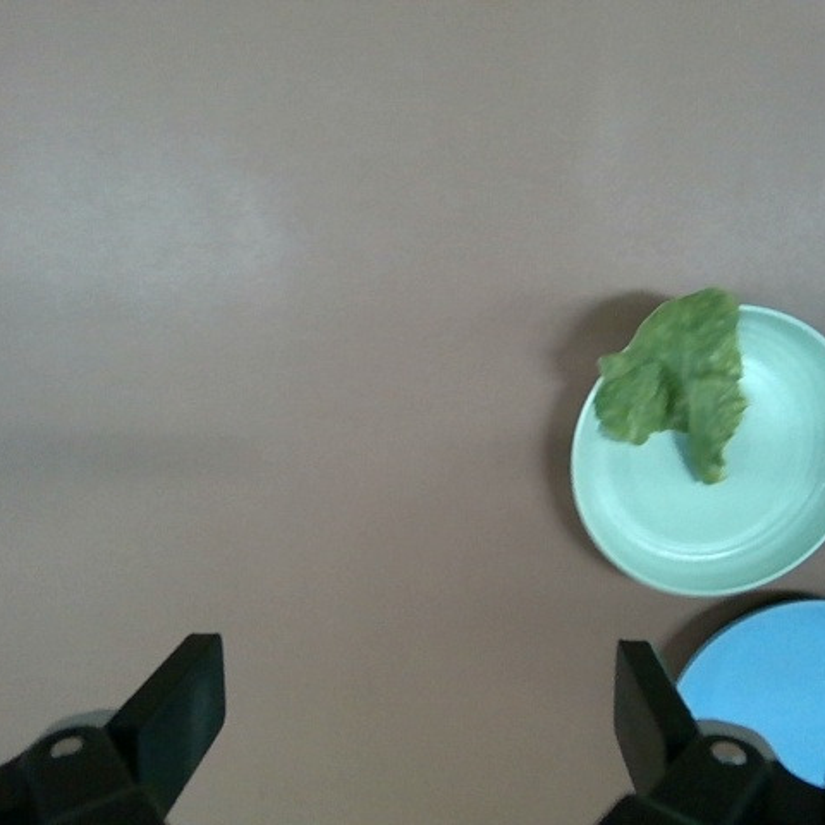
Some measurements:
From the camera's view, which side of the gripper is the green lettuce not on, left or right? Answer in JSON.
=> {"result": "left"}
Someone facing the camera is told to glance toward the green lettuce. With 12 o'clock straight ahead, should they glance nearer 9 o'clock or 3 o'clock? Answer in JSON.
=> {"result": "9 o'clock"}
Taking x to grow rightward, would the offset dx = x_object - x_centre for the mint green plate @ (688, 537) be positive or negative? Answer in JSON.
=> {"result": "positive"}
